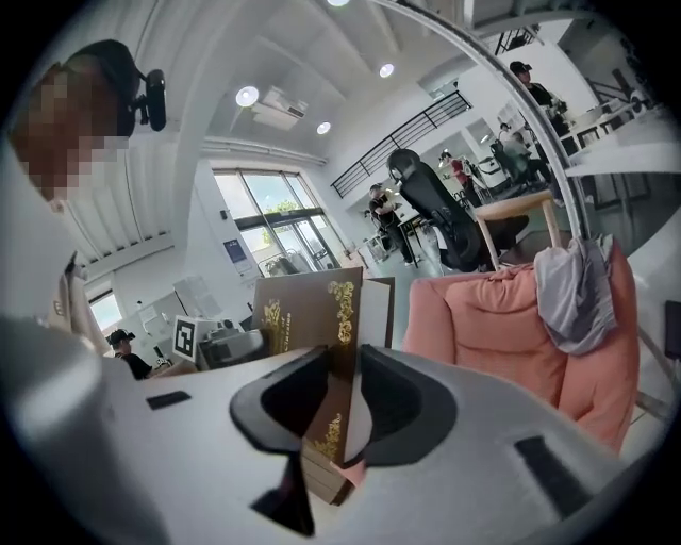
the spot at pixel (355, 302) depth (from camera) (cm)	11
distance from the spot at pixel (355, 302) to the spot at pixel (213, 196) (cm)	401
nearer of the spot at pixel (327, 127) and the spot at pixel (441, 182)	spot at pixel (441, 182)
